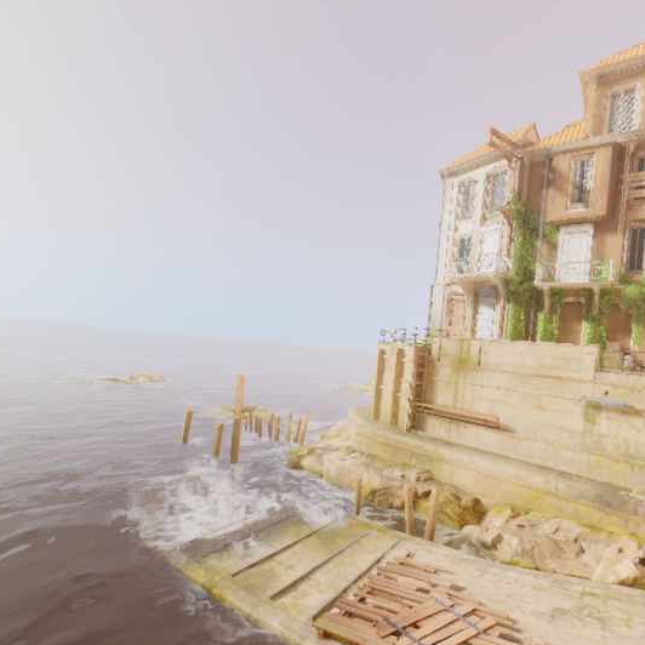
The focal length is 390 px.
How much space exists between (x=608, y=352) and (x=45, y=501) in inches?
1135

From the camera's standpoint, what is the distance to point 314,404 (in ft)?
172

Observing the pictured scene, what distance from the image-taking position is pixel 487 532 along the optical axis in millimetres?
15232

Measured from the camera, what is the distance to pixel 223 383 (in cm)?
6622

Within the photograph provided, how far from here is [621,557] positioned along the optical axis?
11.6 m

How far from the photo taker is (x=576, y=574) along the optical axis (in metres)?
12.0

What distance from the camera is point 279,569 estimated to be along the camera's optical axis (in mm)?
12441

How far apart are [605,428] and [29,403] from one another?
154 ft

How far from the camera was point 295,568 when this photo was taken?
1256cm

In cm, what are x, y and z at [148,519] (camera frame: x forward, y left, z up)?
(1592, 720, -824)

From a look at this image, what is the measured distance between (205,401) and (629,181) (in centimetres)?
4441

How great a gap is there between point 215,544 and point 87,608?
4014 millimetres

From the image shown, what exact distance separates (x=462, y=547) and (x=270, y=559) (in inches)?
309

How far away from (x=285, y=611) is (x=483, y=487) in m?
10.6

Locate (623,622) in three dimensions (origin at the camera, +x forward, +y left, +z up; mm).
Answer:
(8948, -7546, -7534)

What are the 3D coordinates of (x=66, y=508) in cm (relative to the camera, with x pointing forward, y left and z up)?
(1761, 1161, -852)

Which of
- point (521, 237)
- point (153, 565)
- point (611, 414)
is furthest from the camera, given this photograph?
point (521, 237)

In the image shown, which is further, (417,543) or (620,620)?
(417,543)

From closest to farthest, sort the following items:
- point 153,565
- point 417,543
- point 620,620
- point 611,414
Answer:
point 620,620, point 153,565, point 417,543, point 611,414

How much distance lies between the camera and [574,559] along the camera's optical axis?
41.6 ft

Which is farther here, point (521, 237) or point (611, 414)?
point (521, 237)

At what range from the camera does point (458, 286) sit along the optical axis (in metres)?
26.9

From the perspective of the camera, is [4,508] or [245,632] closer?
[245,632]
